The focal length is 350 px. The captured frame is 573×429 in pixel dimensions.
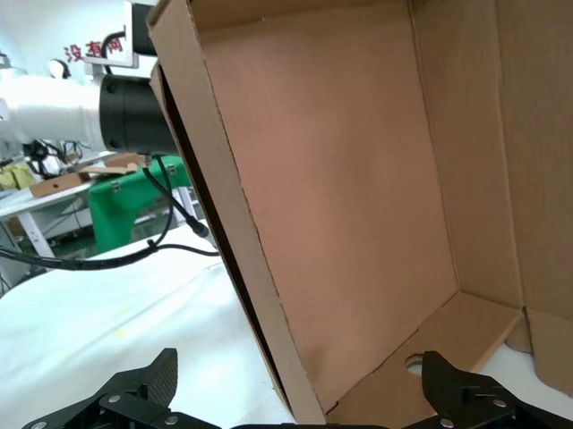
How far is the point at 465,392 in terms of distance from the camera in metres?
0.112

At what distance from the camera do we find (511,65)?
20.0cm

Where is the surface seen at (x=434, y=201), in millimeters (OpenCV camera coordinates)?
(112, -12, 269)

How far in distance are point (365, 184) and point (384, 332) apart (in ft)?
0.349

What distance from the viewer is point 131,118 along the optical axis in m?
0.311

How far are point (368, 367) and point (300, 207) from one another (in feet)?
0.416

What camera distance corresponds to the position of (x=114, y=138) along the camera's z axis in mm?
316

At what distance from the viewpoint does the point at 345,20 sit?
0.676 ft

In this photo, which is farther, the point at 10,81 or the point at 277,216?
the point at 10,81

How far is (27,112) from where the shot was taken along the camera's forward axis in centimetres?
29.0

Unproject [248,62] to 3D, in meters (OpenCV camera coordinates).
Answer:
(-0.020, -0.078, 0.176)

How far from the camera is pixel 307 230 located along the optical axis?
206 mm

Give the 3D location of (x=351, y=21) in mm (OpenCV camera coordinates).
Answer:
(38, -117, 209)

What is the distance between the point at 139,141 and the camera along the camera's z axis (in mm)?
323

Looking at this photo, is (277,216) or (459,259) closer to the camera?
(277,216)

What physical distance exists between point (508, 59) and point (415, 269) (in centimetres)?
14.8

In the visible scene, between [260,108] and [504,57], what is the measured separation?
14.6 cm

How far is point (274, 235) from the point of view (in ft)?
0.637

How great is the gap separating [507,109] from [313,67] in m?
0.121

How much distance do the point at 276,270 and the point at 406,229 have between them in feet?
0.363

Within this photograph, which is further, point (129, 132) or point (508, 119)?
point (129, 132)
